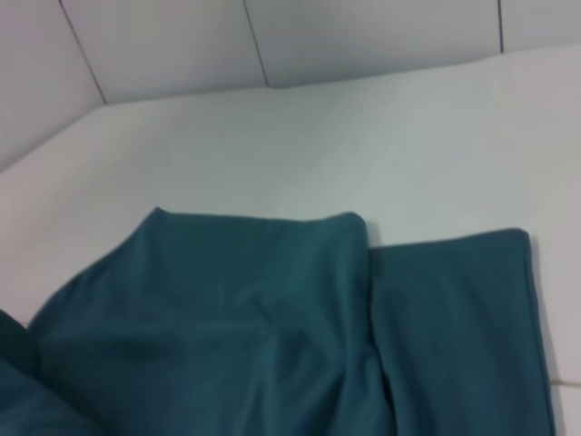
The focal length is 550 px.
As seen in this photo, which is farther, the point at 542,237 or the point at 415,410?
the point at 542,237

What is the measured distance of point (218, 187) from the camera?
2.256 ft

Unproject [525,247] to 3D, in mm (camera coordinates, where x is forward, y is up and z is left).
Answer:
(443, -22, -183)

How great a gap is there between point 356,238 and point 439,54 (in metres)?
0.456

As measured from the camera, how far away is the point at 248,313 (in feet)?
1.503

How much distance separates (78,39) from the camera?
1075 mm

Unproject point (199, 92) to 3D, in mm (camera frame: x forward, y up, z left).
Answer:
(1041, 242, 182)

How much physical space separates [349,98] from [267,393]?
55.7 cm

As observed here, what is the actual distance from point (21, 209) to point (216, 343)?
0.501 metres

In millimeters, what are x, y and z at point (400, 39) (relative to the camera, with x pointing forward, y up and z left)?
(840, 275, -160)

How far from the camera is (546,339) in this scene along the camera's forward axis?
365 millimetres

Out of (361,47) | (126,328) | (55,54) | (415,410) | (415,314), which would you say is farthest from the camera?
(55,54)

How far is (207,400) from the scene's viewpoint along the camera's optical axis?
39.0 cm

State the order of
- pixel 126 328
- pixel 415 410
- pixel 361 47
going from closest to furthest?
1. pixel 415 410
2. pixel 126 328
3. pixel 361 47

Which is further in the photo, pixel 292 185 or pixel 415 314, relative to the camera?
pixel 292 185

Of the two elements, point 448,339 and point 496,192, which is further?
point 496,192

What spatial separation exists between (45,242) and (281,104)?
41.2cm

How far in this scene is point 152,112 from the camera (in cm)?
102.6

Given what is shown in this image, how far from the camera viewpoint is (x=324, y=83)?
3.018 feet

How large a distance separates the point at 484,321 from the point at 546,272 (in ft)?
0.226

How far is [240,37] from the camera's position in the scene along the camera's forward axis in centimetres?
93.9

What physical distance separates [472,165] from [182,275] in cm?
31.6

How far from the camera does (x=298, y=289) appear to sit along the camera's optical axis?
1.541ft
